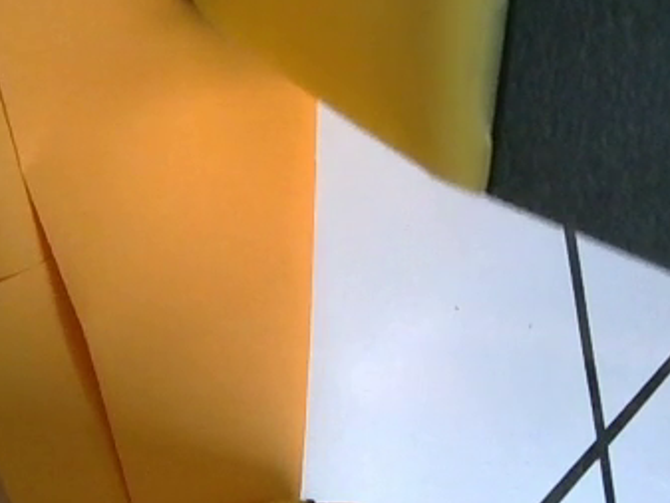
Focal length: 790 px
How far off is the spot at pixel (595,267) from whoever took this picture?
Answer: 15.6 cm.
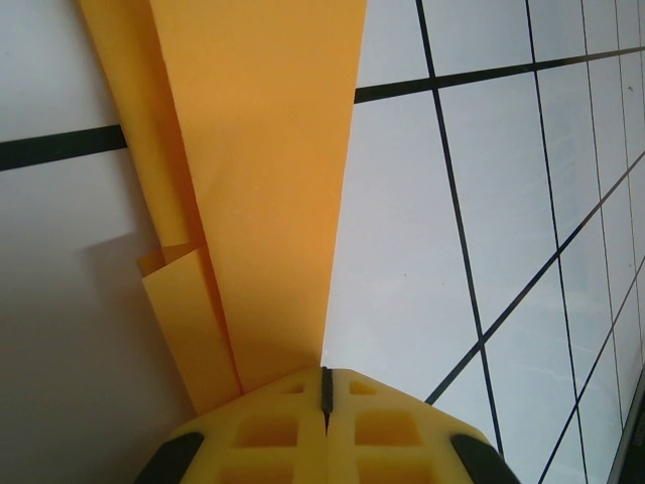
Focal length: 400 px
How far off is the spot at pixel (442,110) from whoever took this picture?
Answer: 14.0 cm.
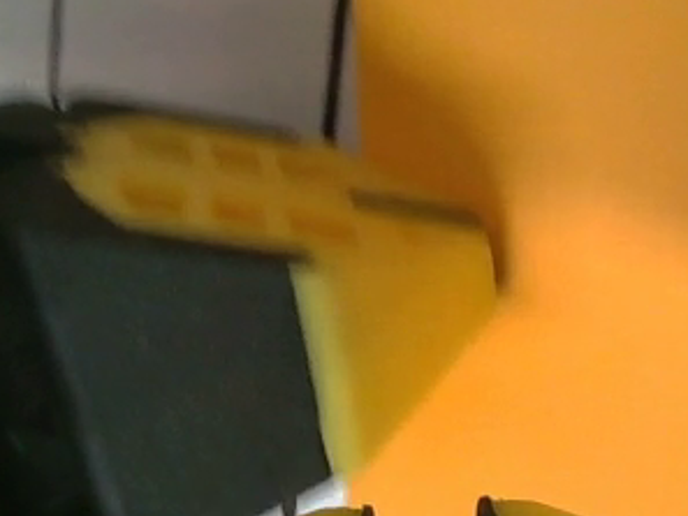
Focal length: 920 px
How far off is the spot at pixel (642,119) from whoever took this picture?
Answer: 12.8 cm.
